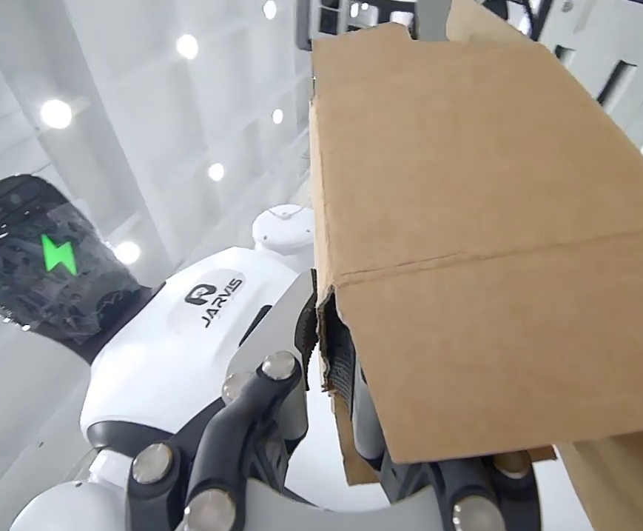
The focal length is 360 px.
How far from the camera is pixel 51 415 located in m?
4.123

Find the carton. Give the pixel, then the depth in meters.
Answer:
(501, 256), 0.076 meters

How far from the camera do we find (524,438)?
57mm

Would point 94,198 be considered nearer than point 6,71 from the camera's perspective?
No

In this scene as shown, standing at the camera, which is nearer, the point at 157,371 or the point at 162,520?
the point at 162,520

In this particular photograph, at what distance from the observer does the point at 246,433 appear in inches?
2.85

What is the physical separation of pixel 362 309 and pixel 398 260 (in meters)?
0.015

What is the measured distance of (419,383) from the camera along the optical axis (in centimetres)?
6.6

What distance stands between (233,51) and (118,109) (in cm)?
170.4

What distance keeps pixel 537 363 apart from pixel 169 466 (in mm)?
74

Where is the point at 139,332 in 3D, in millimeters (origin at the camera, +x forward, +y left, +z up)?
(405, 203, -76)

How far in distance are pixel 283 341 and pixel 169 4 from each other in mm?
5379

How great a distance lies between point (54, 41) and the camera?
3.624 meters

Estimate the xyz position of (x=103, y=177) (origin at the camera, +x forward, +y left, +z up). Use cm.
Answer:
(425.9, 250.7, 98.8)

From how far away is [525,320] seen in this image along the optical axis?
6.7cm

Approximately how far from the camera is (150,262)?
4756 mm

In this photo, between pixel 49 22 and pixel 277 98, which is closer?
pixel 49 22

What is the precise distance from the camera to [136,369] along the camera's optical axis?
1.231 feet
